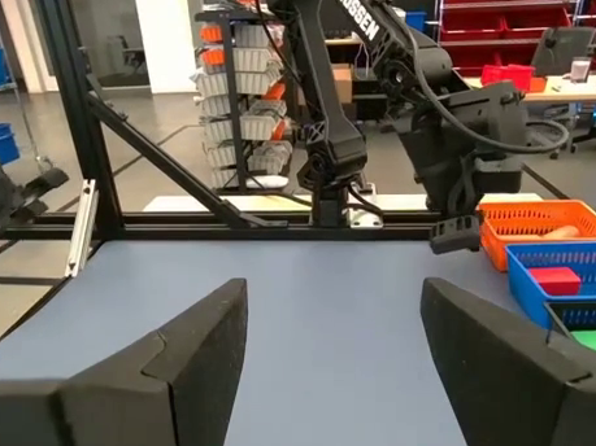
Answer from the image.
- is the spot at pixel [256, 27] nearer to camera compared to the spot at pixel [169, 101]
(yes/no)
- yes
- Estimate the distance from the camera to the spot at pixel [209, 60].
- 2.50 m
- farther from camera: the spot at pixel [124, 250] than the spot at pixel [248, 18]? (yes/no)
- no
